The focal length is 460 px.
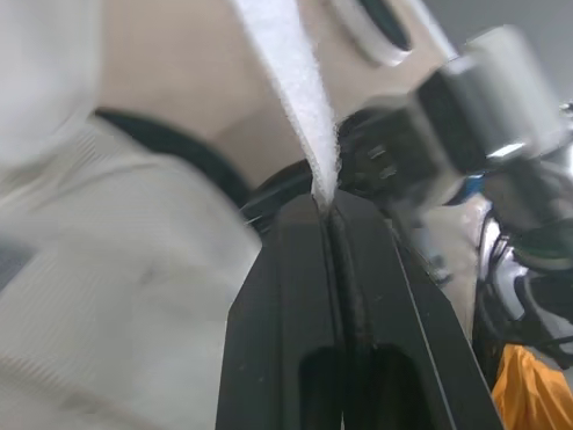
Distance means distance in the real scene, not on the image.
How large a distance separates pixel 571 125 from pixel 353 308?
5.84 inches

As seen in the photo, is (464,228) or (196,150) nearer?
(196,150)

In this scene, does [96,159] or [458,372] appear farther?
[96,159]

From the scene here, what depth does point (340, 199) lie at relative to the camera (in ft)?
0.274

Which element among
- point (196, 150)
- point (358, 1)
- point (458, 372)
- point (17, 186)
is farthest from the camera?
point (358, 1)

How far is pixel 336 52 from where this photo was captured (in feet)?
1.276

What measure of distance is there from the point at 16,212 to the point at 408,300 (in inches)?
4.36

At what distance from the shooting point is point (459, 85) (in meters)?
0.161

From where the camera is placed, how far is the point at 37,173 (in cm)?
13.4

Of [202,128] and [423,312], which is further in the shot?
[202,128]

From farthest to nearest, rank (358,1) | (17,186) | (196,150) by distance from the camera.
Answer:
(358,1) > (196,150) > (17,186)

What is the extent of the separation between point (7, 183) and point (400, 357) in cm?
11.8

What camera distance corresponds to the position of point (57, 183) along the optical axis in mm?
139

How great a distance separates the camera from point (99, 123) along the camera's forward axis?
16.1 cm

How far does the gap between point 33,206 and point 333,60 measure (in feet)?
0.980

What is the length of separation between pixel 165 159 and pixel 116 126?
0.022m

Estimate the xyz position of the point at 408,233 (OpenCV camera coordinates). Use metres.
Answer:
(0.051, 0.008, 0.194)

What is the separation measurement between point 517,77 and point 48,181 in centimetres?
15.8

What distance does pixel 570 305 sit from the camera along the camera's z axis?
351 mm

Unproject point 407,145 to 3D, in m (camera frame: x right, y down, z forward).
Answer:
(0.052, -0.030, 0.195)

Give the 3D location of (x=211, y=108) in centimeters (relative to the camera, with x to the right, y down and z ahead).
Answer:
(-4.0, -5.7, 24.0)

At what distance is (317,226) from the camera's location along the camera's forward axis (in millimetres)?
77

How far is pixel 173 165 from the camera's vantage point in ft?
0.597
